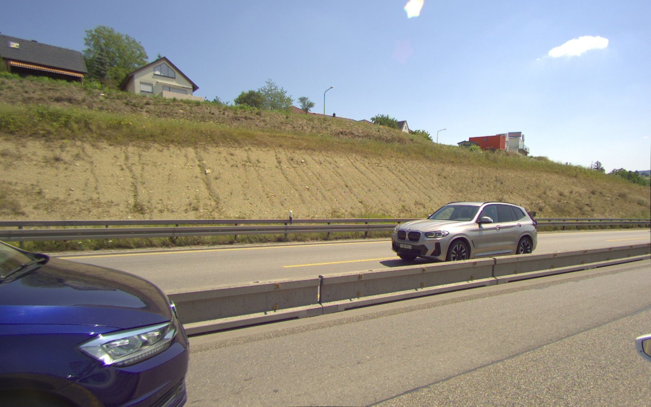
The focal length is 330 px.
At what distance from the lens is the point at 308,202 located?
19549mm

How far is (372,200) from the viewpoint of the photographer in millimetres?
22208

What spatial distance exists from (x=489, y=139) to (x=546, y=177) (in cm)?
2304

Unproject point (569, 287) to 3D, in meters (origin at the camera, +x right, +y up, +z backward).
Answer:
(4.53, -1.47, -6.27)

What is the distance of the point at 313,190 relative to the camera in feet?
67.8

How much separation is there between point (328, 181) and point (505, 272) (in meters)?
16.0

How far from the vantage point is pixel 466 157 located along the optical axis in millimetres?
38020

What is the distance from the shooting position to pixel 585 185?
4689 centimetres

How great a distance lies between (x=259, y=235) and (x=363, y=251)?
448 centimetres

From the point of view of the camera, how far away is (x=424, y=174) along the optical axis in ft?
96.2

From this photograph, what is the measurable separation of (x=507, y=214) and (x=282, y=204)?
11.8 m

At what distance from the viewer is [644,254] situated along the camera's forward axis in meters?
10.9

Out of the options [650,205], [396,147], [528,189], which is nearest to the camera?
[396,147]

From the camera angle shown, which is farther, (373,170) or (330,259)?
(373,170)

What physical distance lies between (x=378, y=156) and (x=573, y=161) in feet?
146

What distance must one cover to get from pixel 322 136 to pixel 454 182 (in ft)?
41.1

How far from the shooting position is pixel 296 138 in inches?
1047

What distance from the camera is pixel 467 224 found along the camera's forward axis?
818 centimetres

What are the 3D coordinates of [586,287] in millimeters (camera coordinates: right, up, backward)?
(4878, -1478, -6314)

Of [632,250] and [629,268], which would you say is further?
[632,250]

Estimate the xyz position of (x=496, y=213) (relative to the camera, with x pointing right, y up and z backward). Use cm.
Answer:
(500, -21, -989)

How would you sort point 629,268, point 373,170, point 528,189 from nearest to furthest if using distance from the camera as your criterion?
point 629,268 → point 373,170 → point 528,189

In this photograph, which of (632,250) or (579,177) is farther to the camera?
(579,177)
